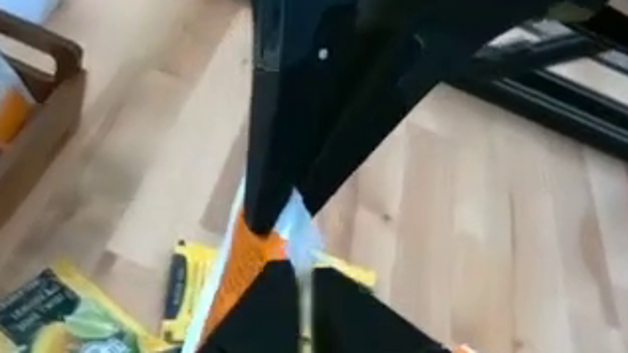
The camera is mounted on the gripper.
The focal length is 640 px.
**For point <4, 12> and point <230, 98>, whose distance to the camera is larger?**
point <230, 98>

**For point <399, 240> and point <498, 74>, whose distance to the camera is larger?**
point <498, 74>

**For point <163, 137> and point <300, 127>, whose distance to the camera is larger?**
point <163, 137>

